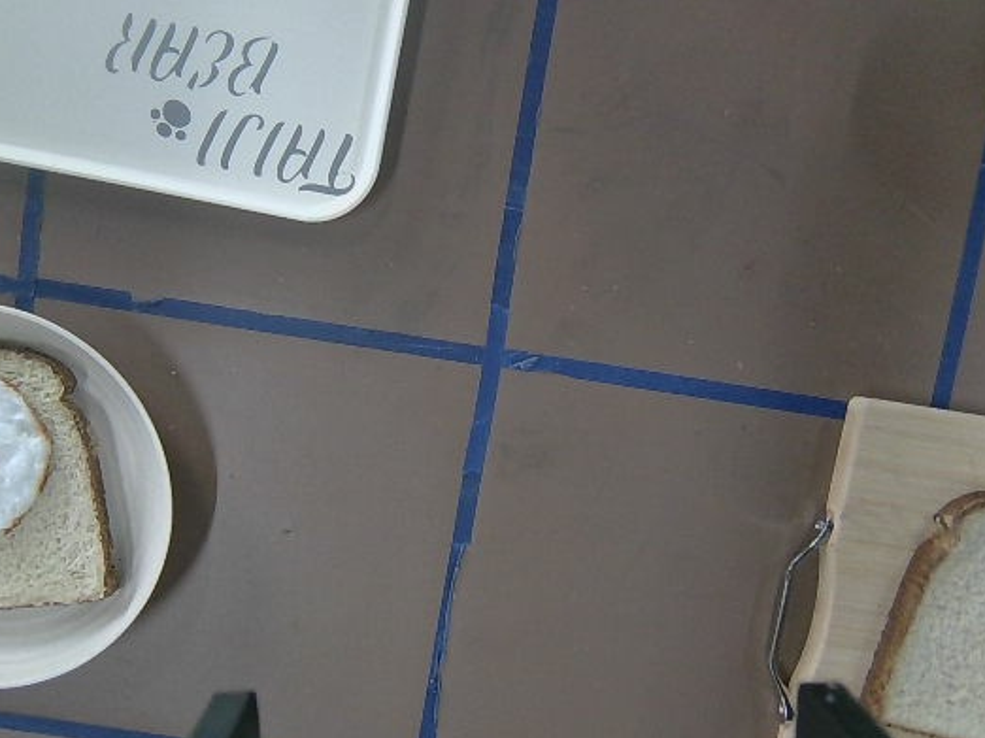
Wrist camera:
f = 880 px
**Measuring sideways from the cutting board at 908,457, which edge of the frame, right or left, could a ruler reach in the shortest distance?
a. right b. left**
a

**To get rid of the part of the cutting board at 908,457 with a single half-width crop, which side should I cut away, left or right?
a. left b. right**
b

